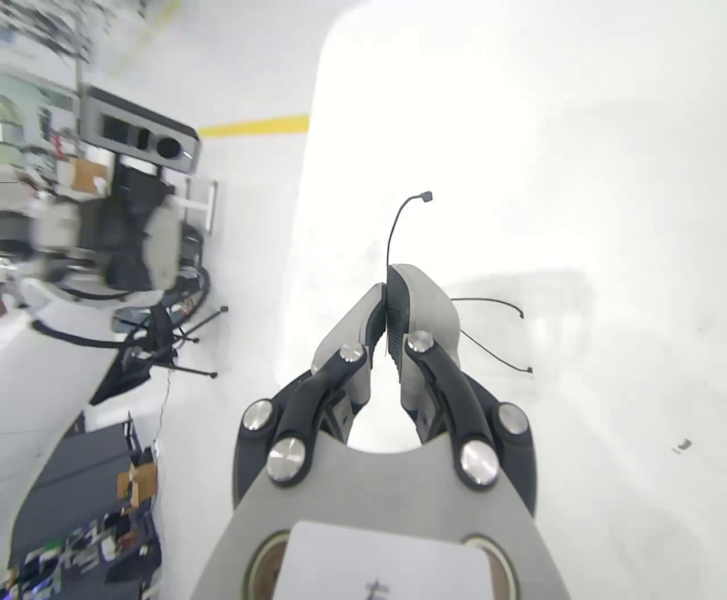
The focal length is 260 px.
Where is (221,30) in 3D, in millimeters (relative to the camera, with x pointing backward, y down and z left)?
(-2246, -2220, 1456)

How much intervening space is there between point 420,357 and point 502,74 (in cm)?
28.6

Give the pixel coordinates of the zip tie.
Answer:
(427, 196)

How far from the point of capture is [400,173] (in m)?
0.30

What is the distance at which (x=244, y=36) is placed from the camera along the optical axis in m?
2.01

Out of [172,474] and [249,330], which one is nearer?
[249,330]

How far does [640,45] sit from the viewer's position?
0.596 feet

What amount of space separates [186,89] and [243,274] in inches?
91.56

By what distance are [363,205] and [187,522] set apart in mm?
3977

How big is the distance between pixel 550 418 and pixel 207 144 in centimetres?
316.1

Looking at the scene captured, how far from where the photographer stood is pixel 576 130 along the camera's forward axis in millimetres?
203

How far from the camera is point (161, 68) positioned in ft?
10.14

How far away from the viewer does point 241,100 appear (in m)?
2.03

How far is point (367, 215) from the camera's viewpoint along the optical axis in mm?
329

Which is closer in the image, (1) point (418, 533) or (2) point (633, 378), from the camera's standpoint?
(1) point (418, 533)

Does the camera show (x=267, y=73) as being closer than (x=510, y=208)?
No

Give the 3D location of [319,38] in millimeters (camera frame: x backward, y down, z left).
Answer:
(-1482, -1419, 387)

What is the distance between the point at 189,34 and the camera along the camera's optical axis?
8.764ft
